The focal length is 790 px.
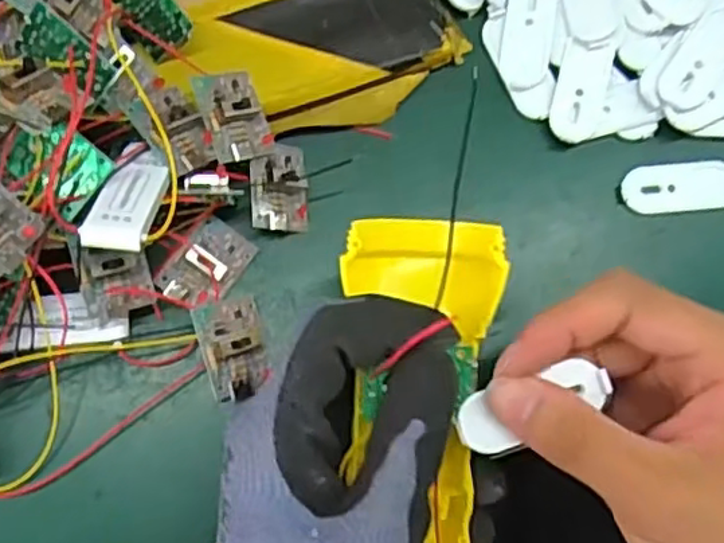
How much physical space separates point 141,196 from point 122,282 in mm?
37

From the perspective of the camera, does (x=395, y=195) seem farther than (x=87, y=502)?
Yes

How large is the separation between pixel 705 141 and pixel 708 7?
0.178 feet

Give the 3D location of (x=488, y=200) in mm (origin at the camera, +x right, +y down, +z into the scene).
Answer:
(52, -29, 327)

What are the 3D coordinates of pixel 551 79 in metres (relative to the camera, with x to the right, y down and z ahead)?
(0.078, -0.079, 0.328)

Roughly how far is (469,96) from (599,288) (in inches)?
4.80

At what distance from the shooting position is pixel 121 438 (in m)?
0.298

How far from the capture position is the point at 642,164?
33.1cm

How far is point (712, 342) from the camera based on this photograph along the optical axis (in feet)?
0.794

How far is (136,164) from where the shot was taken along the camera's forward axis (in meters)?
0.282

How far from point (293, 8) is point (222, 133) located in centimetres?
6.3

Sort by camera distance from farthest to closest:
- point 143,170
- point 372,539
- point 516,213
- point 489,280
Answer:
point 516,213 > point 143,170 > point 489,280 > point 372,539

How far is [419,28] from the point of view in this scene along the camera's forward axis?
1.040 feet

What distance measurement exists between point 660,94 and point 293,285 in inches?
6.60

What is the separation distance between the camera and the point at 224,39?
30.7cm

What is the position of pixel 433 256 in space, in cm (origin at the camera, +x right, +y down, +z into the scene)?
(2.3, -0.5, 25.3)

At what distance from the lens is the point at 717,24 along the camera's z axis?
0.327 m

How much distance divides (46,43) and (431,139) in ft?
0.501

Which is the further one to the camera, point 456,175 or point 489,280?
point 456,175

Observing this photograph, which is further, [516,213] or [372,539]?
[516,213]

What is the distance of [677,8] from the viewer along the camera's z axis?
0.329 m

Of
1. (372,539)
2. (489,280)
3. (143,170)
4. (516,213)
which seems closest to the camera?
(372,539)

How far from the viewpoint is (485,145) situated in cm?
32.9
